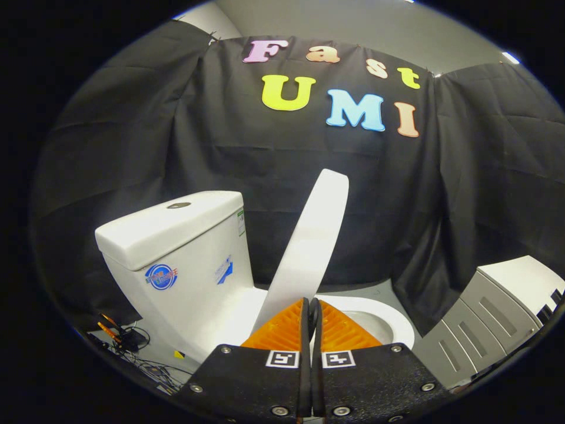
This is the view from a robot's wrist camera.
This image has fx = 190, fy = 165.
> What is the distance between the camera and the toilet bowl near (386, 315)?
around 15.3 inches
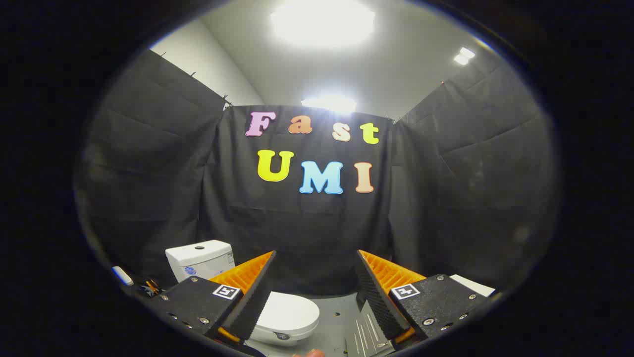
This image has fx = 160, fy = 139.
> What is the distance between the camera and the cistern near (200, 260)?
around 16.4 inches
